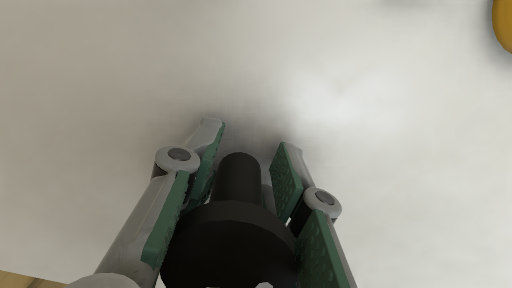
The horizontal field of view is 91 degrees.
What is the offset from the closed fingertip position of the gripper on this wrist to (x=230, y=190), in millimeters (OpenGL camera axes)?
(-2, 1, 23)

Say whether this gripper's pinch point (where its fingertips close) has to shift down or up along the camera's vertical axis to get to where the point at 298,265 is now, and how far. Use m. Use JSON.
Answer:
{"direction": "down", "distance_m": 0.022}

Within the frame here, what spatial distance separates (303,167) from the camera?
12.0 centimetres

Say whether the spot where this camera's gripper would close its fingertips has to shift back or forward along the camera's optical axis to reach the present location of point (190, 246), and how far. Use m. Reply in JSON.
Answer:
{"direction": "back", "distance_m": 0.052}

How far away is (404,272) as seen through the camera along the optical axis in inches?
8.06

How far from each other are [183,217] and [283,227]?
35mm

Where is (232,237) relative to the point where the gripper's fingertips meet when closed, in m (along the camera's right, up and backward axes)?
(0.002, -0.008, 0.053)

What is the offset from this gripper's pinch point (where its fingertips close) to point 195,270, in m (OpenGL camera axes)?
(-0.012, -0.022, 0.047)

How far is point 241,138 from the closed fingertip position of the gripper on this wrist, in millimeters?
32

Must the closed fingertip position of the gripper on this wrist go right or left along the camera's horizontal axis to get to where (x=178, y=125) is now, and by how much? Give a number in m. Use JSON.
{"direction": "left", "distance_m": 0.037}

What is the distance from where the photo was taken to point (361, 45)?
0.434ft

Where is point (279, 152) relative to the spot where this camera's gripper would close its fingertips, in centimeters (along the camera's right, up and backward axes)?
(2.2, 1.7, -0.6)

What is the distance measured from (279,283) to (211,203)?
1.50 inches

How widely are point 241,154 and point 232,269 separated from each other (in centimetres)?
6.8

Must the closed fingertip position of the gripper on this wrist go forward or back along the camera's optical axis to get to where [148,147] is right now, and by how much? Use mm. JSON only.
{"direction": "forward", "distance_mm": 21}

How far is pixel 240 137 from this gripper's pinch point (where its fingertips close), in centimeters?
3.2

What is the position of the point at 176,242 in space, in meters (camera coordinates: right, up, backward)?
(-0.026, -0.032, -0.081)

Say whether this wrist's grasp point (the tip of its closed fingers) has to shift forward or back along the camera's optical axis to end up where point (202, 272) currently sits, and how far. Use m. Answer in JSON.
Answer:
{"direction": "back", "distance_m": 0.047}

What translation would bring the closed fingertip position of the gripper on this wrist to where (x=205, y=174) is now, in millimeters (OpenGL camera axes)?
(-11, 10, 35)

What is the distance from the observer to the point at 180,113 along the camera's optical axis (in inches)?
5.77
